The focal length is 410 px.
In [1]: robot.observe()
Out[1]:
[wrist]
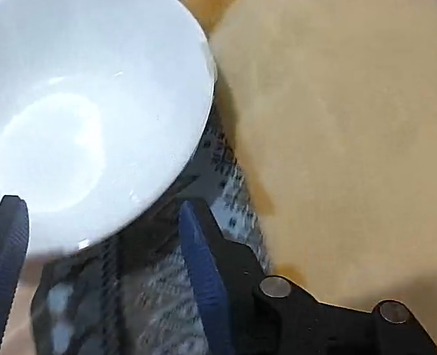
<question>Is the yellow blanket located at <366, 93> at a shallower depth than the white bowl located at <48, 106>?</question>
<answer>yes</answer>
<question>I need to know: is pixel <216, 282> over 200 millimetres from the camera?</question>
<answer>no</answer>
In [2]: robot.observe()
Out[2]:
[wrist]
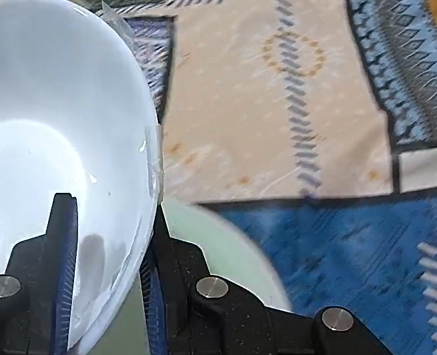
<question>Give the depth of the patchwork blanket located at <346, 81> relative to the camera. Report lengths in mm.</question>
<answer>307</answer>
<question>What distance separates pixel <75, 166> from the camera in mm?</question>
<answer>133</answer>
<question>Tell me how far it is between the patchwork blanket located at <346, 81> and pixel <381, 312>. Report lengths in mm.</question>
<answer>174</answer>
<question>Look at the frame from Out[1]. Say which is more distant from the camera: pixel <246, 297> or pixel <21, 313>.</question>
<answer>pixel <21, 313></answer>
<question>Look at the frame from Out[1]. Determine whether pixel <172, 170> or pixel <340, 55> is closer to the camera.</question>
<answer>pixel <172, 170></answer>
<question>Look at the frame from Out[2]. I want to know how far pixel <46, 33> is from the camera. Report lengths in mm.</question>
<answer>123</answer>
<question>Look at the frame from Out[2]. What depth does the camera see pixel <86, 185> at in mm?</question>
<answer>130</answer>
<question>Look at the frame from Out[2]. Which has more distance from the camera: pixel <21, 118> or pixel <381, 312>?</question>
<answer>pixel <381, 312></answer>
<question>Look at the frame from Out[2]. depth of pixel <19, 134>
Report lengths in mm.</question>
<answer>139</answer>
